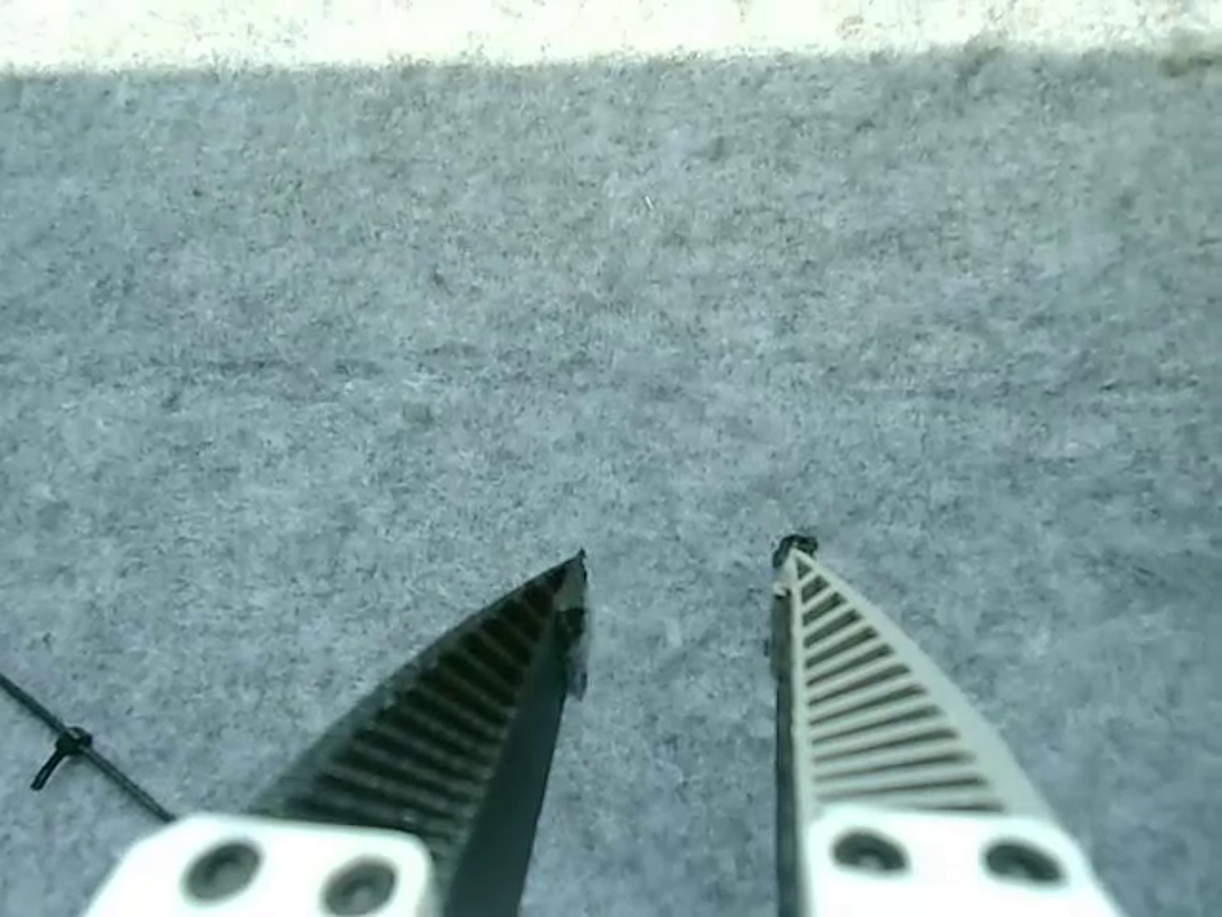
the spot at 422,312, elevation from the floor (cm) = 0
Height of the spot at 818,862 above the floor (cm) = 9
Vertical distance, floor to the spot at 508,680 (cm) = 6
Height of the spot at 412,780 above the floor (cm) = 8
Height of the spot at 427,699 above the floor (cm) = 7
